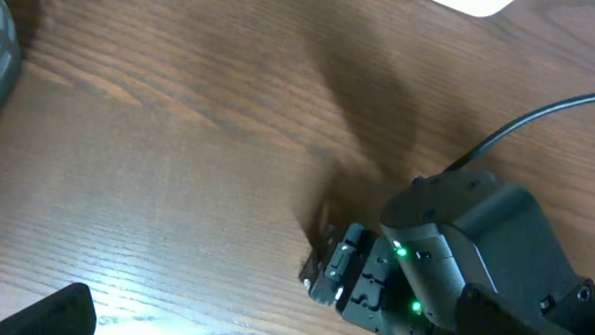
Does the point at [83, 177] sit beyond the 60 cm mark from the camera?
no
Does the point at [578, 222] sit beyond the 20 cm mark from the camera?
yes
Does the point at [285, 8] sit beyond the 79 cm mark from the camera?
no
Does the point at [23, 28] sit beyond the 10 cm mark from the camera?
yes
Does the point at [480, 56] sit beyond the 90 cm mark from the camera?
no
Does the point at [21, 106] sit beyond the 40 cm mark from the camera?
no
